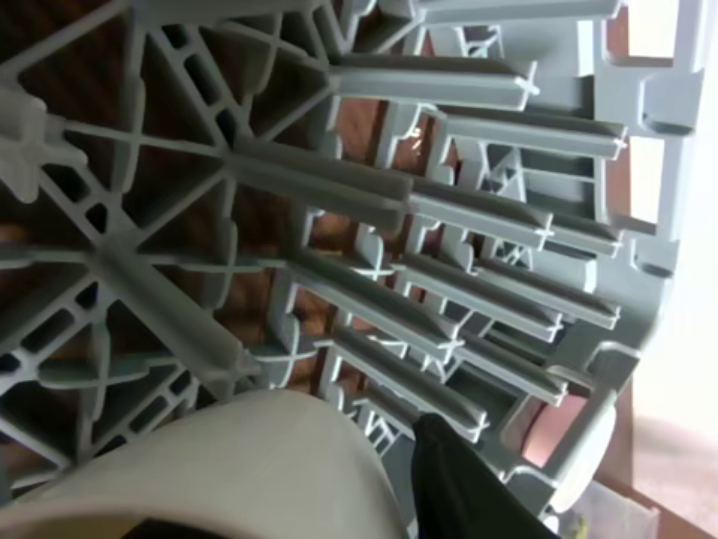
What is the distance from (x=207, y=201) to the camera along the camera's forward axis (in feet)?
0.544

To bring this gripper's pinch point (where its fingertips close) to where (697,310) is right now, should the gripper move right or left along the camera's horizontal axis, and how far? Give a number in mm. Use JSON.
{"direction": "right", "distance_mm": 382}

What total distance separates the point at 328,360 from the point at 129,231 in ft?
0.382

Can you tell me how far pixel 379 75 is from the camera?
17.4 centimetres

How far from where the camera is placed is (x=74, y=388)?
146mm

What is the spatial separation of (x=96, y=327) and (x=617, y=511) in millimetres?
751

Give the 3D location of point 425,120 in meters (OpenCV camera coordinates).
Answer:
(0.031, -0.070, 0.232)

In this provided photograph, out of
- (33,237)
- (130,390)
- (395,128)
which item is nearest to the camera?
(33,237)

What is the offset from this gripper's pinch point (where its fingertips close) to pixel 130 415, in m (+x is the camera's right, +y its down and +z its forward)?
(-0.073, 0.016, 0.068)

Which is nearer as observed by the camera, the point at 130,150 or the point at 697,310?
the point at 130,150

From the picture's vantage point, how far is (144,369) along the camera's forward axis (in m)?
0.161

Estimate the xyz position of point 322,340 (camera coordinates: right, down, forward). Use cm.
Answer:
(-1.7, 3.3, 22.5)

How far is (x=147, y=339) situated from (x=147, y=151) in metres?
0.063

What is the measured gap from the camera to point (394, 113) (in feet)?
0.699

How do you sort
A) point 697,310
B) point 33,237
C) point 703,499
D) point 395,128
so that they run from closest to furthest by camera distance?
point 33,237, point 395,128, point 697,310, point 703,499

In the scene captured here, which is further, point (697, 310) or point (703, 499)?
point (703, 499)

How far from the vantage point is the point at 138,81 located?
5.27 inches

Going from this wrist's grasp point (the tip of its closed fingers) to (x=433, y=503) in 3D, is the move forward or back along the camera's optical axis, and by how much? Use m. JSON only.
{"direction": "back", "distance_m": 0.018}

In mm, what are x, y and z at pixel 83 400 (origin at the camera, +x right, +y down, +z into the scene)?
(-90, 42, 152)

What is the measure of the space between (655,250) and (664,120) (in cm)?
8.5

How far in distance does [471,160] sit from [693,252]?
363mm

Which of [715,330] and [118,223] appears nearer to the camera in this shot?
[118,223]

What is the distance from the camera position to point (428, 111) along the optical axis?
9.04 inches

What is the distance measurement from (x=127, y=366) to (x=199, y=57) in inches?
4.00

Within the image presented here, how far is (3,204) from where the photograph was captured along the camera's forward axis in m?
0.123

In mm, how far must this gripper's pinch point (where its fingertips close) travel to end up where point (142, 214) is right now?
97

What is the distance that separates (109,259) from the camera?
13.9 centimetres
